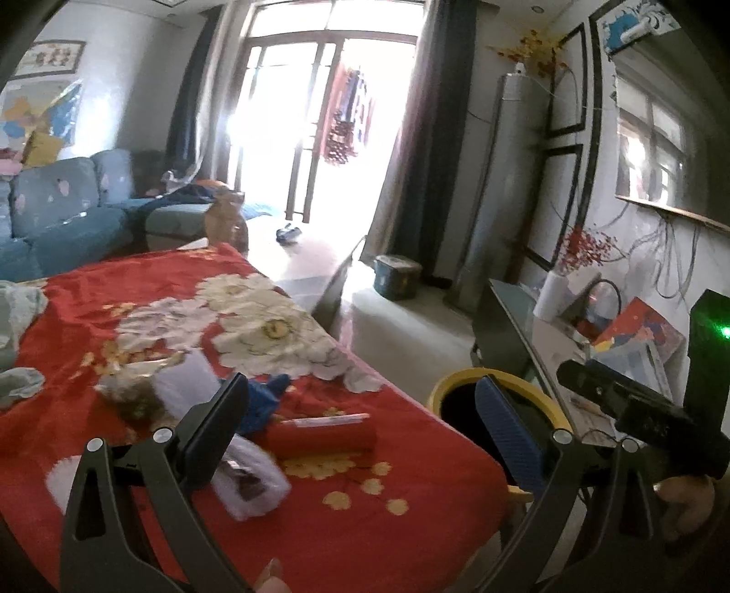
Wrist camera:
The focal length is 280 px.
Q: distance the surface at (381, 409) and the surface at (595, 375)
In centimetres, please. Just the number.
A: 21
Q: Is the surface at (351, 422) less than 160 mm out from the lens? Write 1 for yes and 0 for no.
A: 0
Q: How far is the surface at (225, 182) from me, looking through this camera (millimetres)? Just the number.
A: 2369
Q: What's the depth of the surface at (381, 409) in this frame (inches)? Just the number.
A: 11
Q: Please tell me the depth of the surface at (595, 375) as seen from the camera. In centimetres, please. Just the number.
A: 14
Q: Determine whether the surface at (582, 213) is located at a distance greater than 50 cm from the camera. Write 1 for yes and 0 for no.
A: 1
